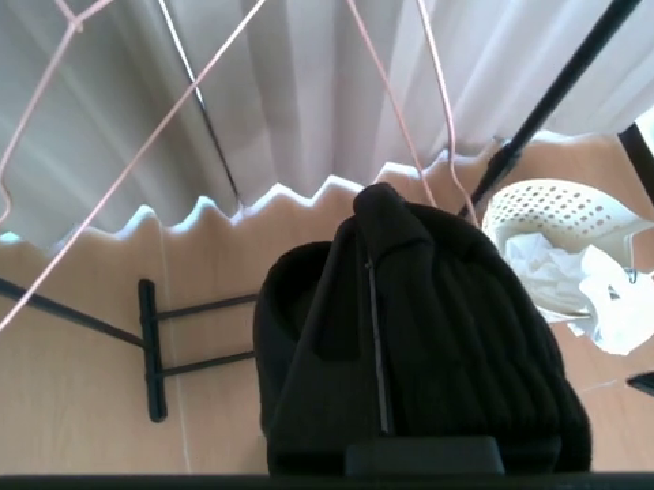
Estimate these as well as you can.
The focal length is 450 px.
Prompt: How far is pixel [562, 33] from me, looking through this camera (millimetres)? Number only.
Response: 1024

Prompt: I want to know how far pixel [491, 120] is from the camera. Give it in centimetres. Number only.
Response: 135.0

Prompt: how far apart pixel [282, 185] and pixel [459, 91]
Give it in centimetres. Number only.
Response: 60.5

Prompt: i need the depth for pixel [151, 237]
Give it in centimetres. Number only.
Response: 142.9

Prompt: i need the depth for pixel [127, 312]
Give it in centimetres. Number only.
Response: 134.0

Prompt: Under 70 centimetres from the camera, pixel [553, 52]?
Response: No.

